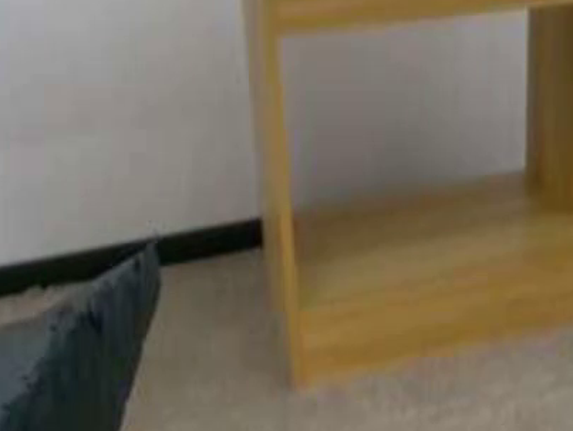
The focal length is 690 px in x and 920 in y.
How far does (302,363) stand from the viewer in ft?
3.357

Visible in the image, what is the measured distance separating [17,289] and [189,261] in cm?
32.9

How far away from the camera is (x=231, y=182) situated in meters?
1.451

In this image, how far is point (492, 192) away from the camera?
1.342 meters

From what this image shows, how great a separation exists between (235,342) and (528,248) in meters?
0.510

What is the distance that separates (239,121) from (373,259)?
42.2cm

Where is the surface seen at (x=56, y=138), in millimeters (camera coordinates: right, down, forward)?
(-435, -107, 1400)

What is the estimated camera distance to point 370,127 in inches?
57.45

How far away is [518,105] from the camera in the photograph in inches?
58.58

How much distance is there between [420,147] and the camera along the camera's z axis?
58.21 inches

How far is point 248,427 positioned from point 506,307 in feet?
1.409

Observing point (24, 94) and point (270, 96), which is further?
point (24, 94)

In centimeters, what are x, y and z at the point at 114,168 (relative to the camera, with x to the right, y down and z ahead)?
(-33.2, -6.6, 142.1)

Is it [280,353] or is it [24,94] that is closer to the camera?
[280,353]

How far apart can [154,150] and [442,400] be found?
0.739 metres

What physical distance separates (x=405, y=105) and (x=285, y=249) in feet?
1.911

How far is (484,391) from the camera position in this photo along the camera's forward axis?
0.943 meters

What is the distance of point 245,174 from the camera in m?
1.452

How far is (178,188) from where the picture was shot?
1.442 m

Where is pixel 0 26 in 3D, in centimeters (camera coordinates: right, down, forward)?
(-51.3, -25.6, 135.1)

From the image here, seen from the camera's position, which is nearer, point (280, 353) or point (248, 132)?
point (280, 353)
